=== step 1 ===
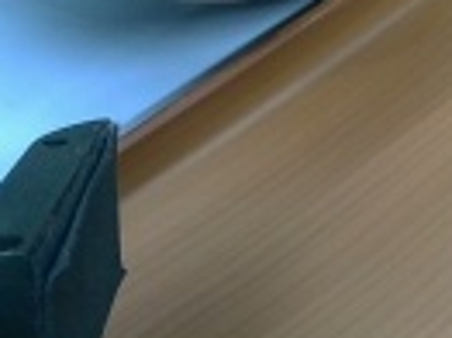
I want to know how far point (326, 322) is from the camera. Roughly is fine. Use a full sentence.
Seen from the camera, point (326, 322) lies at a depth of 15 cm.

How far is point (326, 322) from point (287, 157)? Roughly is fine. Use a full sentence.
Point (287, 157) lies at a distance from point (326, 322) of about 4 cm.

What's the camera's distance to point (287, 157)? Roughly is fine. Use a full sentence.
Seen from the camera, point (287, 157) lies at a depth of 16 cm.

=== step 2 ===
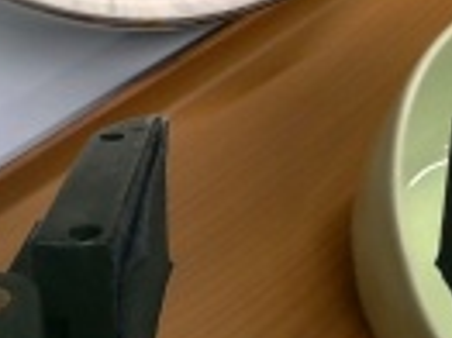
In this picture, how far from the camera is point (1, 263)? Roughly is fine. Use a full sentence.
Looking through the camera, point (1, 263) is about 19 cm away.

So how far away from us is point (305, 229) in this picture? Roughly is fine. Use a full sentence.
Point (305, 229) appears at a camera distance of 22 cm.

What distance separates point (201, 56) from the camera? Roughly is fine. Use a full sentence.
The camera is separated from point (201, 56) by 22 cm.

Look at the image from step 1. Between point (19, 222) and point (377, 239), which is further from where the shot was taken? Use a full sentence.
Of point (377, 239) and point (19, 222), the one farther from the camera is point (377, 239).

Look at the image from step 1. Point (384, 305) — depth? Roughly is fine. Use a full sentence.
Along the camera's viewing axis, point (384, 305) is 15 cm out.

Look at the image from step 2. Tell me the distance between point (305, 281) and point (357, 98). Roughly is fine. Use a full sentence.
From point (305, 281) to point (357, 98) it is 6 cm.

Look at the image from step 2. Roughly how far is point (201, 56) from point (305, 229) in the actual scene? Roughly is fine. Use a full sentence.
In the real scene, point (201, 56) and point (305, 229) are separated by 6 cm, point to point.

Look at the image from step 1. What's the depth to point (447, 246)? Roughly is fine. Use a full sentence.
The camera sees point (447, 246) at a depth of 16 cm.

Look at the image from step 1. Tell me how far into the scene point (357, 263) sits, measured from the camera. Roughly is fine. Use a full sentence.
The distance from the camera to point (357, 263) is 16 cm.

